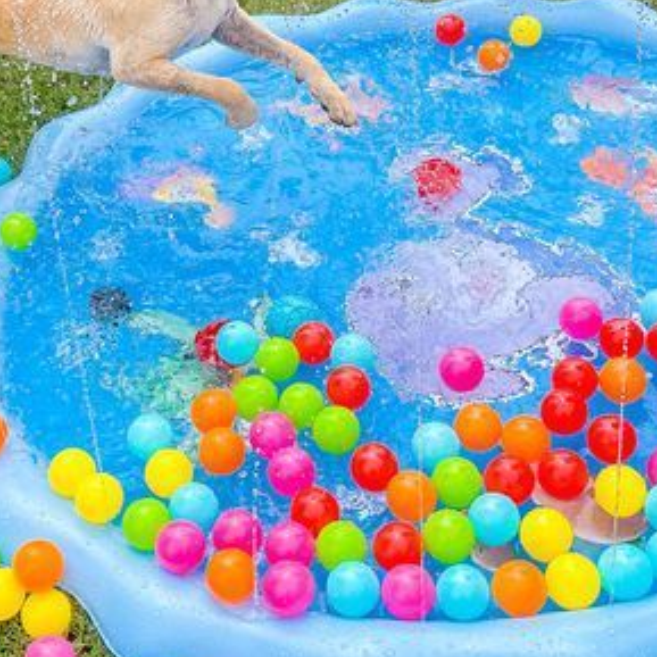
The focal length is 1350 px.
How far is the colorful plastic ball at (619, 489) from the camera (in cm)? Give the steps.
Edges: (619, 464), (619, 521)
True size ≈ 11.9 cm
Size in the image = 521 − 464 = 57 px
Distance = focal length × true size / size in the image = 1350 × 11.9 / 57 = 281.8 cm
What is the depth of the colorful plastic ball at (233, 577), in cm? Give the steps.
Edges: (230, 548), (231, 606)
True size ≈ 11.6 cm
Size in the image = √((231 − 230)² + (606 − 548)²) = 58 px
Distance = focal length × true size / size in the image = 1350 × 11.6 / 58 = 270.0 cm
